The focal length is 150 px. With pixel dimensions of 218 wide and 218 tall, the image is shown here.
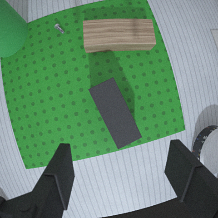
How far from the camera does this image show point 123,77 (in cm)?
22.2

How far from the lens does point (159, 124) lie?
22.7 cm

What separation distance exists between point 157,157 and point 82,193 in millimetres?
141

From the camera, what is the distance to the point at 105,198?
231 mm

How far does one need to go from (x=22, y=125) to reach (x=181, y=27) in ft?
1.052

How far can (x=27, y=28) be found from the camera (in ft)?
0.688

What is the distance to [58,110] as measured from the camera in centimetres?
22.1

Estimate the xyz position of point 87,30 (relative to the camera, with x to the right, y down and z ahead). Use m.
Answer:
(-0.029, -0.107, 0.186)

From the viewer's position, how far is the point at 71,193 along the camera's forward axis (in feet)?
0.751

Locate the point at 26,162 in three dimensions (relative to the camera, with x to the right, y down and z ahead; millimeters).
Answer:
(-142, 92, 222)

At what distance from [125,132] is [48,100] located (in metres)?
0.126

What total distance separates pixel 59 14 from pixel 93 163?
0.255 m

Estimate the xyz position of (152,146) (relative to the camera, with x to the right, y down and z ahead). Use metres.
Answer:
(0.070, 0.059, 0.230)

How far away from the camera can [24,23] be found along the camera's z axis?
0.197 m

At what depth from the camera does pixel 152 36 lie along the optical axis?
19.0 centimetres

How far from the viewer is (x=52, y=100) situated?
22.0 cm
